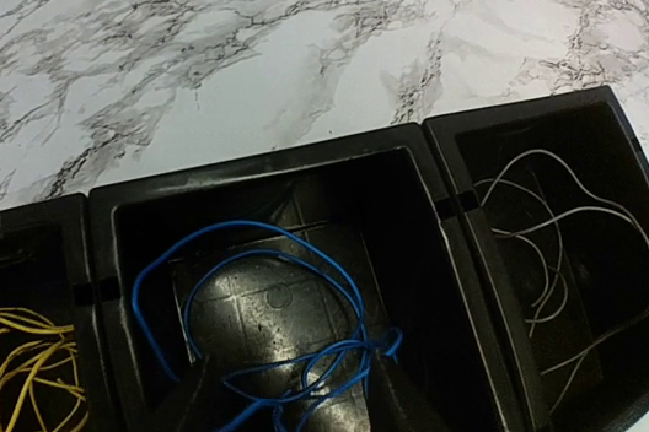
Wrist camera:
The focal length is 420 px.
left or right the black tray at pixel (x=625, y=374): right
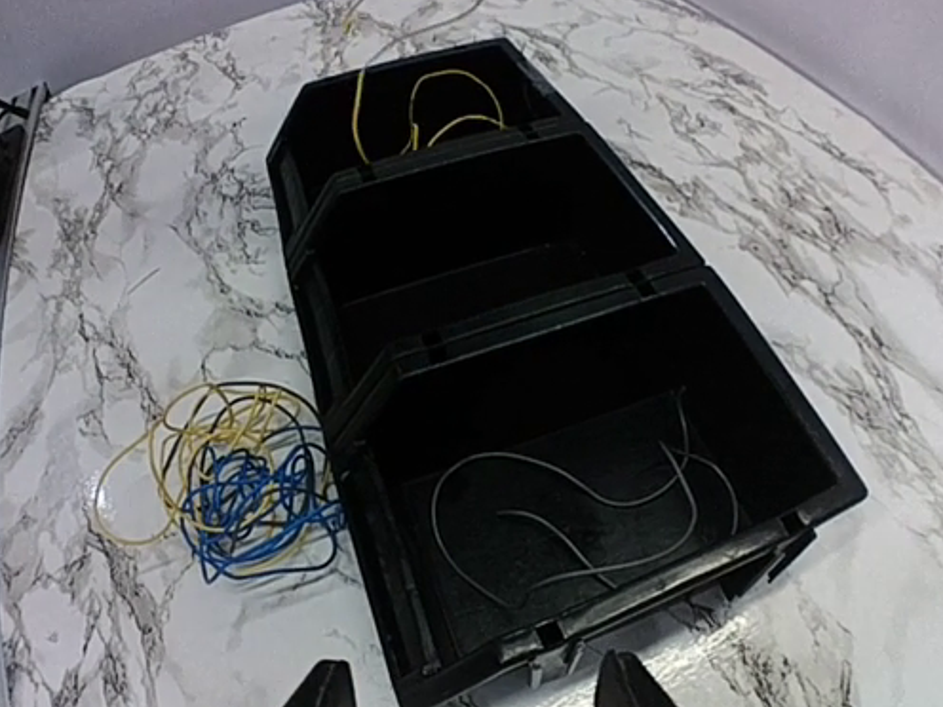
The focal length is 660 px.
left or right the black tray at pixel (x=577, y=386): right
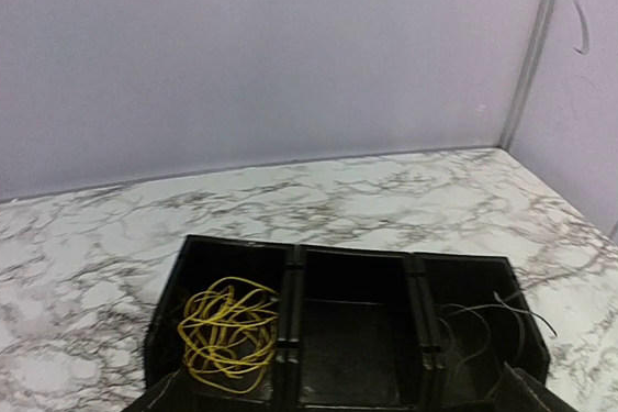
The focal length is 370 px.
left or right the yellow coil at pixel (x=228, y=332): left
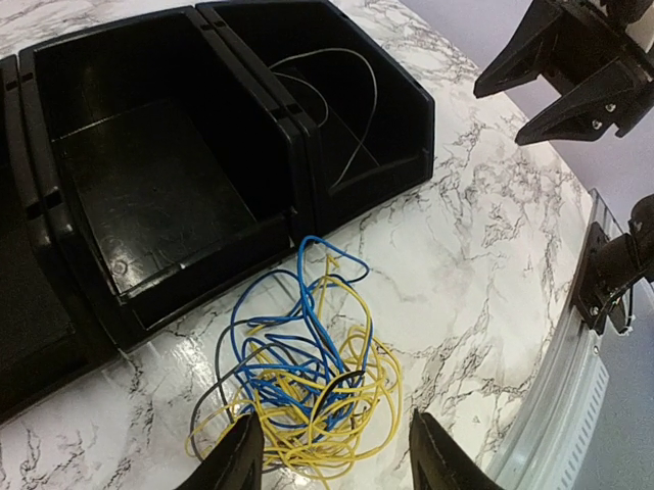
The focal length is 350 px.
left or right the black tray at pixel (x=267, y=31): left
